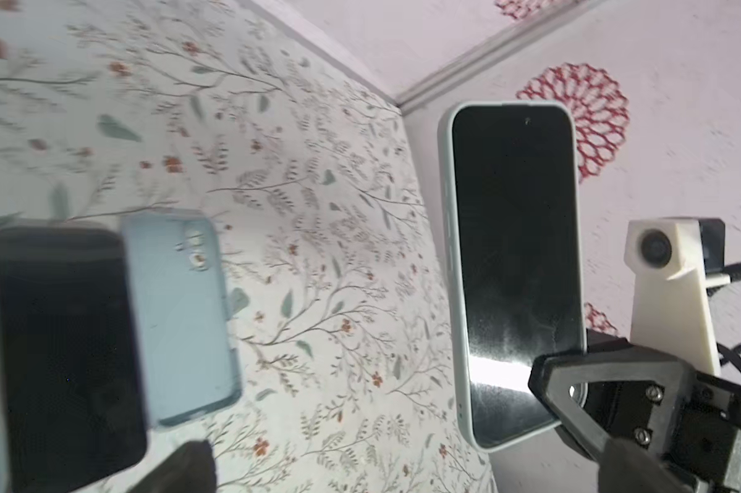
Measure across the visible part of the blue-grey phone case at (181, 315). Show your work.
True size ≈ 15.2 cm
Edge pixels: (167, 212), (196, 416)
Size in the image = sqrt((196 - 167)^2 + (416 - 212)^2) = 206 px
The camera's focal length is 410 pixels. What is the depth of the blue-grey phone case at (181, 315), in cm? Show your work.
Depth = focal length * true size / size in the image = 410 * 15.2 / 206 = 30.3 cm
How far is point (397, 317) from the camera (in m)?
0.582
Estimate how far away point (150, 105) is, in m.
0.360
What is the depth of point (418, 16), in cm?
69.3
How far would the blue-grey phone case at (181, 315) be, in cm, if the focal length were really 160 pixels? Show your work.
Depth = focal length * true size / size in the image = 160 * 15.2 / 206 = 11.8 cm
